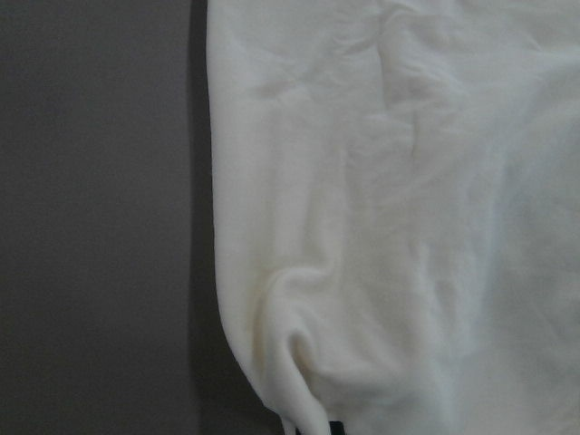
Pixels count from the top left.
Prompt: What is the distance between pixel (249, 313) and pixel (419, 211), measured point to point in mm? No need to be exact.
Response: Around 85 millimetres.

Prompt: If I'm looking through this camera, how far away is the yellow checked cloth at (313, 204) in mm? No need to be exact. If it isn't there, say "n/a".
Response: n/a

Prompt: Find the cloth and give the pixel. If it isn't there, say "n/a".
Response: (381, 227)

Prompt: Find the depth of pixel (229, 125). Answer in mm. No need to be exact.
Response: Roughly 178 millimetres.

